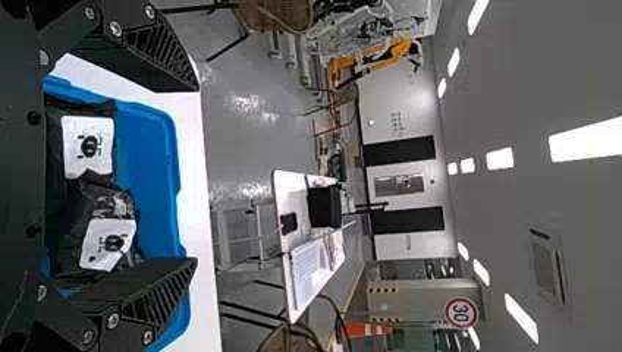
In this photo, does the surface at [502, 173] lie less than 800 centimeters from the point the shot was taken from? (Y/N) Y
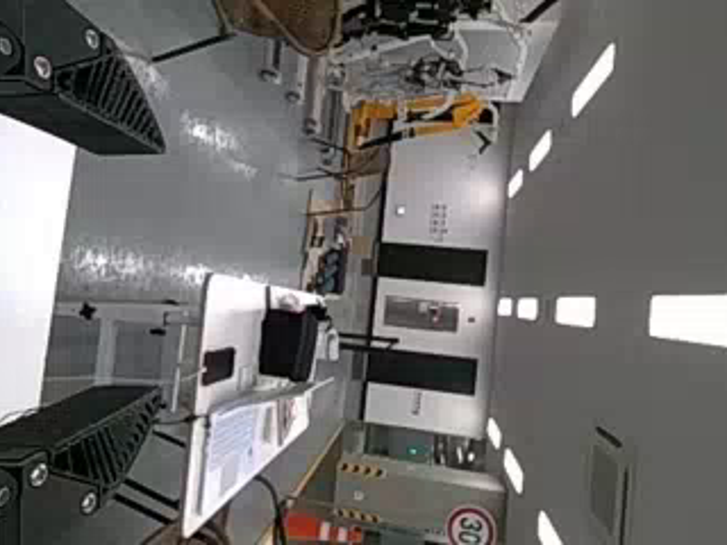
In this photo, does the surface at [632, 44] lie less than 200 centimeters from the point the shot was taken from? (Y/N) N
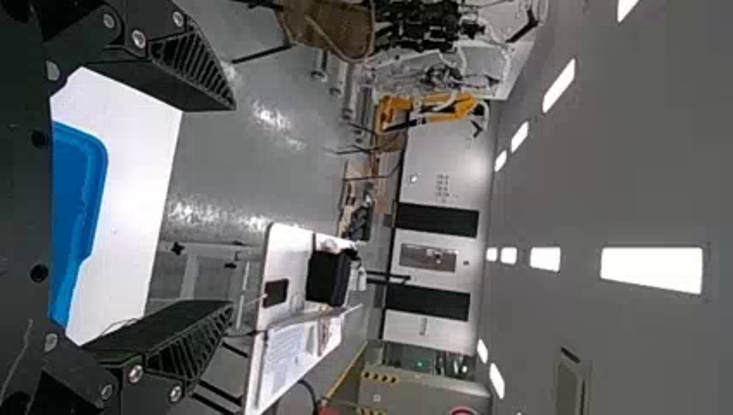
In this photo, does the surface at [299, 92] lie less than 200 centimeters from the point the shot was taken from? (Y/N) N
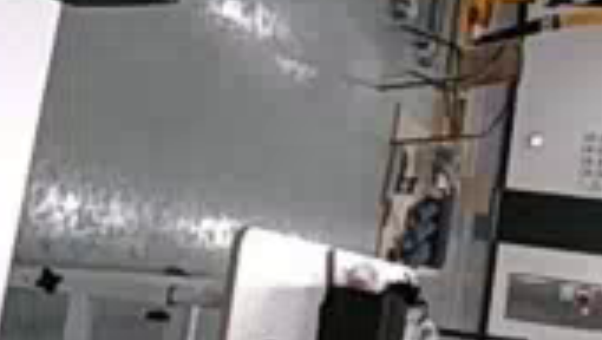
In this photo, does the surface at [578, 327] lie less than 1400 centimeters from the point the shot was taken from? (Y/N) Y
